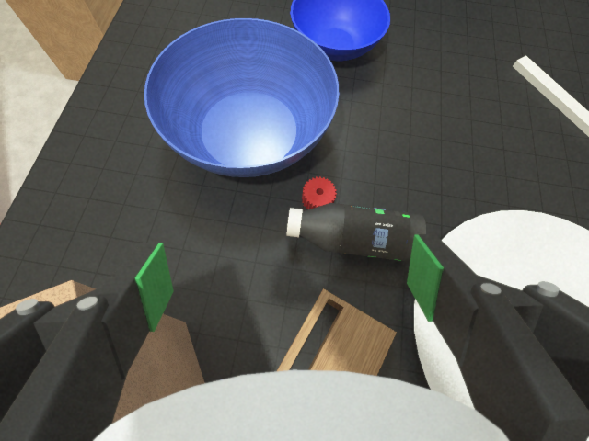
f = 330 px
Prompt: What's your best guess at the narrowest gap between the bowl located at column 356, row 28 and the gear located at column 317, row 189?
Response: About 17.3 centimetres.

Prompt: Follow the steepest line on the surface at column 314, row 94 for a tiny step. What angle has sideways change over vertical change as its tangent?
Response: About 32 degrees.

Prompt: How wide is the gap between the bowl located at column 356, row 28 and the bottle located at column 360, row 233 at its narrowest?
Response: About 20.9 centimetres.

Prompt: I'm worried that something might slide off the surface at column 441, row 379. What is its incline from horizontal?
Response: About 23 degrees.

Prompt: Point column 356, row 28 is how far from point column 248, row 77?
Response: About 18.9 centimetres.

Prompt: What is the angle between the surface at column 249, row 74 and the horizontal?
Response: About 50 degrees.

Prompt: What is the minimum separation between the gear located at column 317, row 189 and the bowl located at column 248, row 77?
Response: About 2.6 centimetres.

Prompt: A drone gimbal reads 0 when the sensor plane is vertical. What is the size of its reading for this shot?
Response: About 68 degrees.

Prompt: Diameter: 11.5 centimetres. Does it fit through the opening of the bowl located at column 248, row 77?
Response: Yes.

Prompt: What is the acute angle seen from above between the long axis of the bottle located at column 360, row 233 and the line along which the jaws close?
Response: About 9 degrees.

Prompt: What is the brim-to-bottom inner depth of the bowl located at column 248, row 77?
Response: About 7.4 centimetres.

